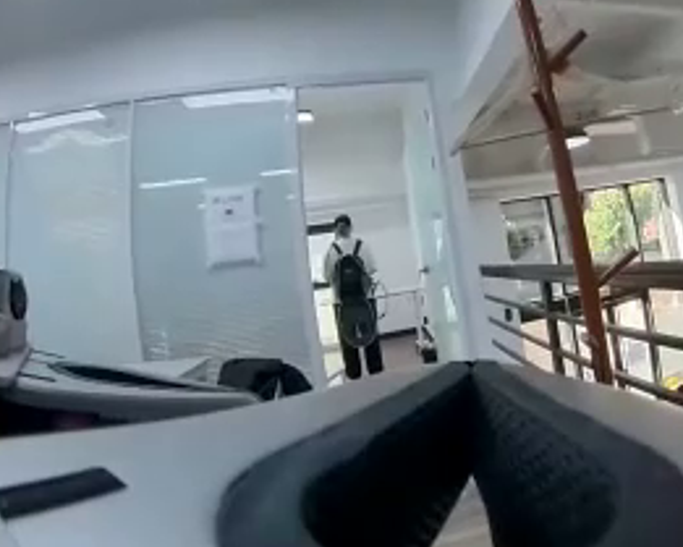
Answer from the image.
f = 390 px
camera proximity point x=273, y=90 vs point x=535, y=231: Point x=273, y=90
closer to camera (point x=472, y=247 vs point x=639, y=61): Point x=472, y=247
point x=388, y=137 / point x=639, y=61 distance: 3.67 metres
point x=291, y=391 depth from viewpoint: 1.55 metres
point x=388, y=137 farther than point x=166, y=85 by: 2.24 metres
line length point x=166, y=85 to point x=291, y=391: 2.24 metres
